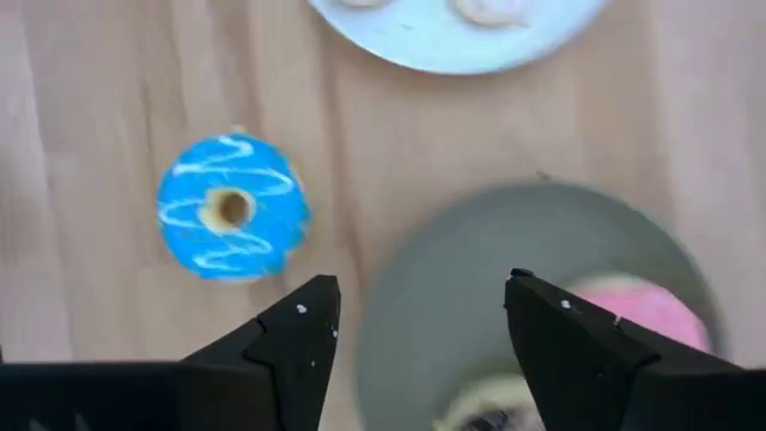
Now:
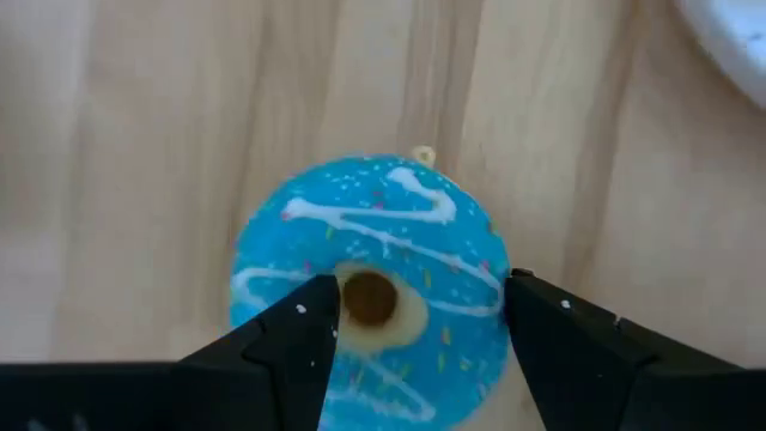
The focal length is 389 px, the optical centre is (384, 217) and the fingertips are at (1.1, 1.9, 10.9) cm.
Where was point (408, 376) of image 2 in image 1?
[255, 233]
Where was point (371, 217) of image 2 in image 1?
[215, 162]
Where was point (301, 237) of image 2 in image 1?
[185, 183]
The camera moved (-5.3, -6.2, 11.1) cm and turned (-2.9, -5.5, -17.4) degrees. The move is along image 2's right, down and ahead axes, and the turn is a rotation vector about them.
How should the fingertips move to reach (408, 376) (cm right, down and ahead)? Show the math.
Same point in image 1: (255, 233)
Lens distortion: small
Without the rotation = (255, 233) rotated by (2.9, 5.5, 17.4) degrees = (299, 181)
Parallax in y = 181 - 376 = -195 px
Pixels from centre = 181 - 217 = -36 px
Depth = (focal length * move down - pixels from centre * move ahead) / parallax = (389 * (-6.2) - (-36) * 11.1) / (-195) = (-2411.8 - (-399.6)) / (-195) = -2012.2 / (-195) = 10.3 cm
Right of the camera = (x - centre x) * depth / focal length = (408 - 384) * 10.3 / 389 = 0.6 cm
Down from the camera = (y - centre y) * depth / focal length = (376 - 217) * 10.3 / 389 = 4.2 cm
From the fingertips = (right, down, depth) - fingertips = (0.6, 4.2, 10.3) - (1.1, 1.9, 10.9) = (-0.5, 2.3, -0.6) cm
Would closing now pinch that exact spot? no
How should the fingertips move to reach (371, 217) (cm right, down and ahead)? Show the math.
Same point in image 1: (215, 162)
Lens distortion: small
Without the rotation = (215, 162) rotated by (2.9, 5.5, 17.4) degrees = (282, 103)
Parallax in y = 103 - 217 = -114 px
Pixels from centre = 103 - 217 = -114 px
Depth = (focal length * move down - pixels from centre * move ahead) / parallax = (389 * (-6.2) - (-114) * 11.1) / (-114) = (-2411.8 - (-1265.4)) / (-114) = -1146.4 / (-114) = 10.1 cm
Right of the camera = (x - centre x) * depth / focal length = (371 - 384) * 10.1 / 389 = -0.3 cm
Down from the camera = (y - centre y) * depth / focal length = (217 - 217) * 10.1 / 389 = 0.0 cm
From the fingertips = (right, down, depth) - fingertips = (-0.3, 0.0, 10.1) - (1.1, 1.9, 10.9) = (-1.4, -1.9, -0.8) cm
Would closing now pinch that exact spot? no
